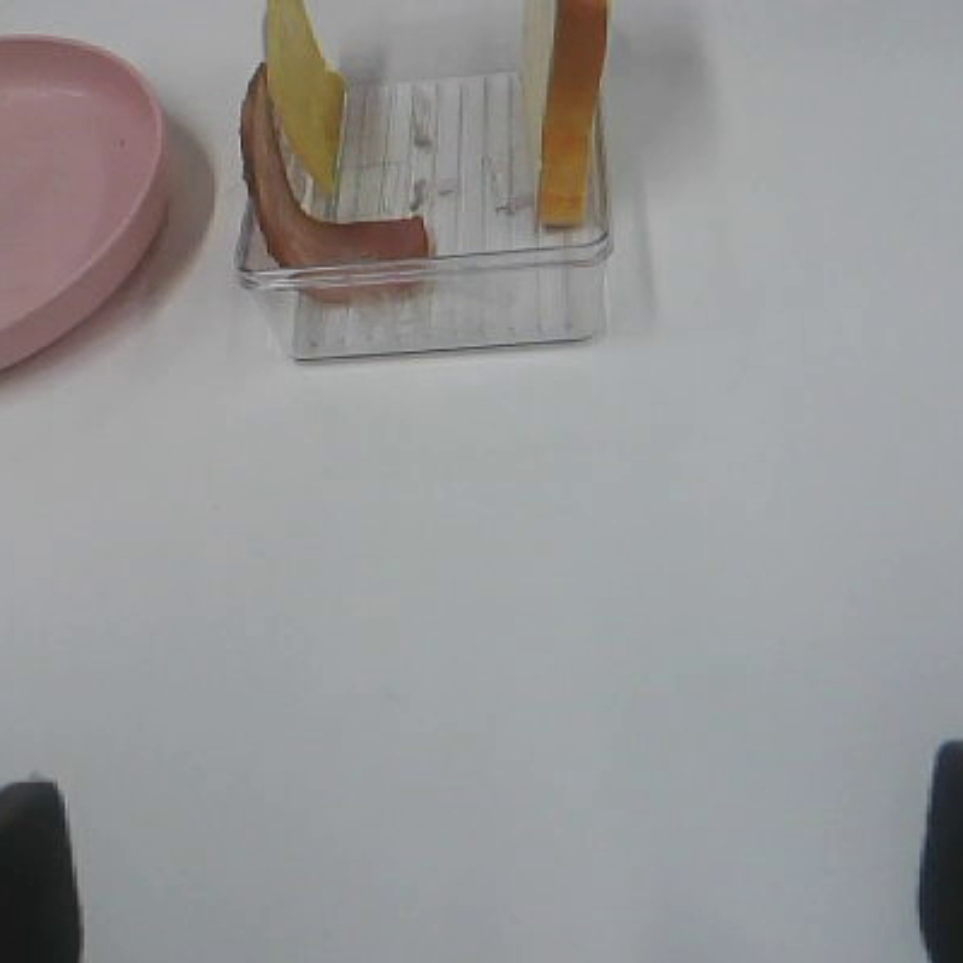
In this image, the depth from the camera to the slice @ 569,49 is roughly 420 mm.
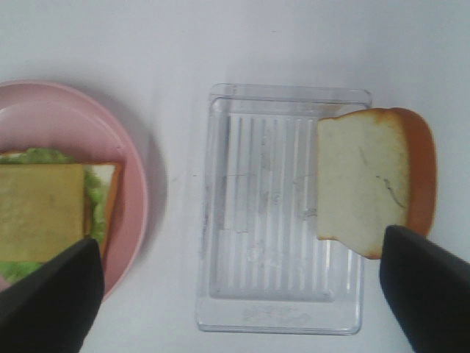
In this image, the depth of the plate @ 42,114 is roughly 334 mm.
